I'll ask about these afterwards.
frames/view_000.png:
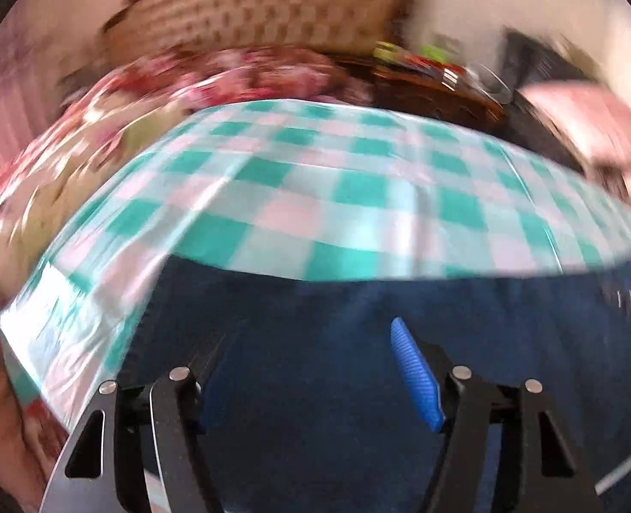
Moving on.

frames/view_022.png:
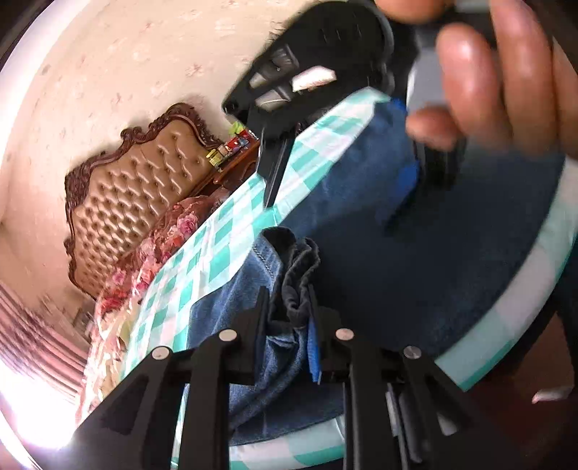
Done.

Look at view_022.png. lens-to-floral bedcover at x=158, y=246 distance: 38.4 in
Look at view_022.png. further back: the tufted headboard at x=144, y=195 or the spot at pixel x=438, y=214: the tufted headboard at x=144, y=195
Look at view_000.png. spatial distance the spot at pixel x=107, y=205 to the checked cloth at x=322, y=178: 10.6 in
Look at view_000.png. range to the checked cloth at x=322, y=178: 11.1 in
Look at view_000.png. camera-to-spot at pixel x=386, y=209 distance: 9.8 in
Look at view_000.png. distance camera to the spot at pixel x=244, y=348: 6.0 in
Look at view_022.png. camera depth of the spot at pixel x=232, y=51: 42.9 in
